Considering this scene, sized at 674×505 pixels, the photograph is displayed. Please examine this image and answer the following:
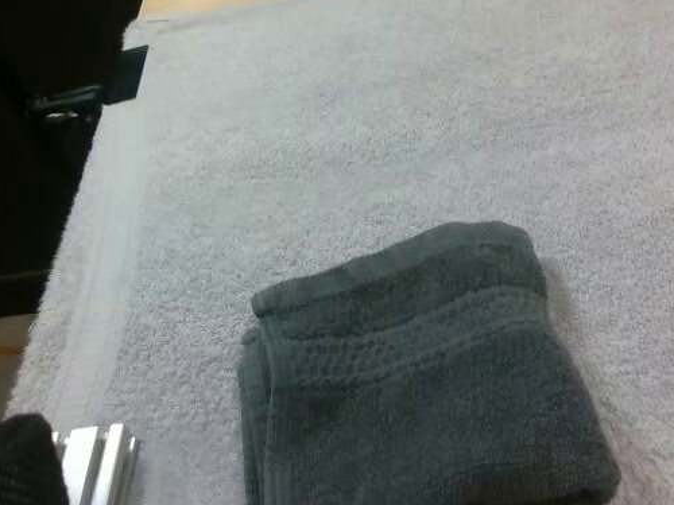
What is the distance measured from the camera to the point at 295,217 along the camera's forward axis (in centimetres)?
46.3

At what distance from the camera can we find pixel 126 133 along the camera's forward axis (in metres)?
0.562

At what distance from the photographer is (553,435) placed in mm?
305

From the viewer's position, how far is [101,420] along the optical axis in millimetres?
392

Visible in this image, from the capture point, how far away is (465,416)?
1.053 feet

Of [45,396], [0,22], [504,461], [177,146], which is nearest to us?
[504,461]

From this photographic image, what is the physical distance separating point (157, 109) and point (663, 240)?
0.350 meters

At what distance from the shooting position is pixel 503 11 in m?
0.560

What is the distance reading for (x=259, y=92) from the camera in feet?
1.845

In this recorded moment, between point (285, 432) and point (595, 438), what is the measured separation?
0.403 feet

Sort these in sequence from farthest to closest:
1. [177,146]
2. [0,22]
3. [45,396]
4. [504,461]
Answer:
[0,22] > [177,146] > [45,396] > [504,461]

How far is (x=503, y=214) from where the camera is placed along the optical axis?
1.401 ft

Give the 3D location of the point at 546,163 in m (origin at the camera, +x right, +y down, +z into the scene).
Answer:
(0.114, -0.049, 0.446)

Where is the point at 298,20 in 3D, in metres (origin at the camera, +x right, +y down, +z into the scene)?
(-0.028, -0.173, 0.616)

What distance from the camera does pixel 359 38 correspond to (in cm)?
58.1

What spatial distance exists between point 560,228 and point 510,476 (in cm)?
15.2

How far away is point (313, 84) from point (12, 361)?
1.160 metres

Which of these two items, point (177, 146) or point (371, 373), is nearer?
point (371, 373)

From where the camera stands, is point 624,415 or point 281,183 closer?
point 624,415

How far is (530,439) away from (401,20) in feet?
1.190

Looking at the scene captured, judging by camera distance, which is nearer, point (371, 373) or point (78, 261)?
point (371, 373)

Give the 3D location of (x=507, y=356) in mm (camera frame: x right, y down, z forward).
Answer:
(70, 42, 334)

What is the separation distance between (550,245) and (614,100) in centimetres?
11.9
